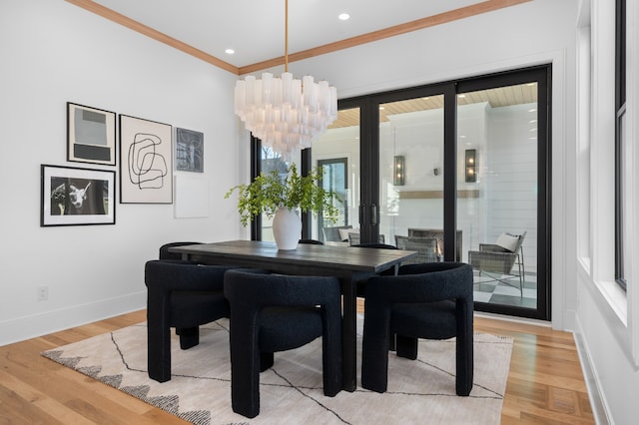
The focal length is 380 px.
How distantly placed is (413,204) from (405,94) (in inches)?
46.5

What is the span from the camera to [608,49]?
6.86ft

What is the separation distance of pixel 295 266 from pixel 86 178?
2.32 m

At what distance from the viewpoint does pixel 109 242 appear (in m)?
3.69

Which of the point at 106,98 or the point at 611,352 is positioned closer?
the point at 611,352

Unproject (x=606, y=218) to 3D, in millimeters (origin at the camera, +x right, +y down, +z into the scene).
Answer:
(1603, 36, 2113)

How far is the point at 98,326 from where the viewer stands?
3385 mm

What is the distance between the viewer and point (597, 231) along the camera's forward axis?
212 cm

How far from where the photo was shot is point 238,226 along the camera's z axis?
5215 mm

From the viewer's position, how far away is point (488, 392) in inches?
82.3

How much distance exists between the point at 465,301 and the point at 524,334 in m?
1.45

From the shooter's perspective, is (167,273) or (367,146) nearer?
(167,273)

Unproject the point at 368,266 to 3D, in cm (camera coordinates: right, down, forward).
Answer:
(27, 30, 209)

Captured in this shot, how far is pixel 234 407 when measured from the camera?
1891 mm

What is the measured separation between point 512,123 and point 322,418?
3093 millimetres

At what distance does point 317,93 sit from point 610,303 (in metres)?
2.33

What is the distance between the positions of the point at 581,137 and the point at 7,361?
4.41m

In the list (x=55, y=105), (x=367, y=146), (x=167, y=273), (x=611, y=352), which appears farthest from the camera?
(x=367, y=146)

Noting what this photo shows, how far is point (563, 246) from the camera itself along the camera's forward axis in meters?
3.21

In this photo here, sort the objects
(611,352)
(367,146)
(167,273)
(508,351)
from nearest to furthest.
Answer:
1. (611,352)
2. (167,273)
3. (508,351)
4. (367,146)

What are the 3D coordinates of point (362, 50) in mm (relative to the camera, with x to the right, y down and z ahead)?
(487, -1818, 4242)

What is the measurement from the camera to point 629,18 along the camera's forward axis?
1.36 meters

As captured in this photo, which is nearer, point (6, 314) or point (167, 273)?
point (167, 273)
